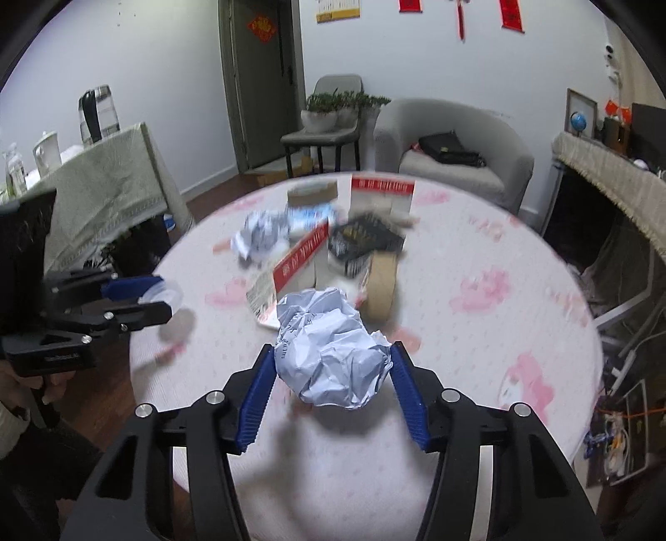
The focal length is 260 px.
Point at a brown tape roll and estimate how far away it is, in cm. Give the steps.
Pixel: (381, 287)
Edges: (363, 285), (395, 291)
Apparent size = sqrt((395 - 363)^2 + (291 - 285)^2) = 33 px
Real size ≈ 2.1 cm
Depth = focal length * real size / apparent size = 260 * 2.1 / 33 = 16.5 cm
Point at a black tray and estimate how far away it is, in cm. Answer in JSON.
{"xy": [362, 241], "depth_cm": 22.1}
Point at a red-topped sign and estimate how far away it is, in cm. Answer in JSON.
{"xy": [383, 194], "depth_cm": 29.0}
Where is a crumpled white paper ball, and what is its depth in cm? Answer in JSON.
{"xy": [333, 350], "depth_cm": 10.3}
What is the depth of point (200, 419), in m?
0.062
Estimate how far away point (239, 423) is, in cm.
6.6
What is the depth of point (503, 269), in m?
0.215
